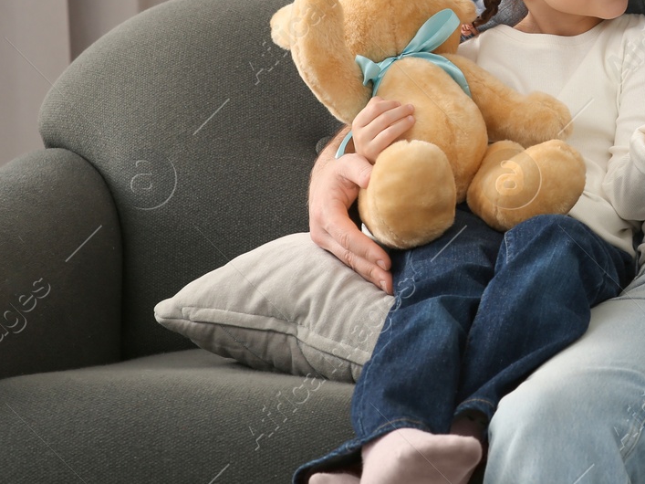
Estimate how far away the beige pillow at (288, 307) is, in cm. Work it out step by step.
Edges: (158, 303), (355, 382)
True size: about 19.6 cm
Size in pixels = sqrt((355 - 158)^2 + (382 - 303)^2) = 212 px
Focal length: about 4730 px
Distance from the camera = focal length * true size / size in pixels = 4730 * 19.6 / 212 = 437.3 cm
